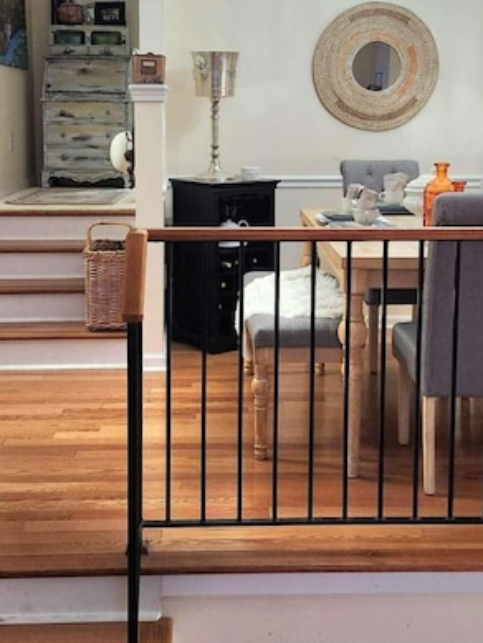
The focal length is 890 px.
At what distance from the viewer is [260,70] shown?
204 inches

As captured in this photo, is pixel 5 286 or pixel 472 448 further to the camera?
pixel 5 286

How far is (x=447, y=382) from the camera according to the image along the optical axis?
2904mm

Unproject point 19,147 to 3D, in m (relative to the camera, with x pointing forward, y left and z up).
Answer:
(6.38, 1.63, 1.27)

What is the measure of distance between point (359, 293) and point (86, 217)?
2.41m

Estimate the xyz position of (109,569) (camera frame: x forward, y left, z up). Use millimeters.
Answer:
(2557, 367, -686)

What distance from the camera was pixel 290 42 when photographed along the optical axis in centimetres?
514

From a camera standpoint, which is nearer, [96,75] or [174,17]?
[174,17]

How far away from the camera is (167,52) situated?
16.8 feet

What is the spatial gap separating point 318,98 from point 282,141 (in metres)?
0.34

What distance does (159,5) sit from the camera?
14.6ft

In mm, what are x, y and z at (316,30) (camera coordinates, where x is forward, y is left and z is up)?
(5136, -449, 1739)

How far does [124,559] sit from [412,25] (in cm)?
377

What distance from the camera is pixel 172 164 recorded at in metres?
5.30

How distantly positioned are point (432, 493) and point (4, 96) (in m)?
4.17

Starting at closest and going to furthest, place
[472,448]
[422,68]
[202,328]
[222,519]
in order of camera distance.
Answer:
[222,519], [472,448], [202,328], [422,68]

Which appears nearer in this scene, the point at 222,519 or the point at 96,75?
the point at 222,519

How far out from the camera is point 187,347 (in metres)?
4.91

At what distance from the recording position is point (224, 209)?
476 centimetres

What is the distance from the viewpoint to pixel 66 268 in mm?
4898

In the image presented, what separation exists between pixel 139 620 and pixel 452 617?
916 millimetres

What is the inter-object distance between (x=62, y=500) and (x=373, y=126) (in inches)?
126

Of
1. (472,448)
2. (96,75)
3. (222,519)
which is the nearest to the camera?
(222,519)
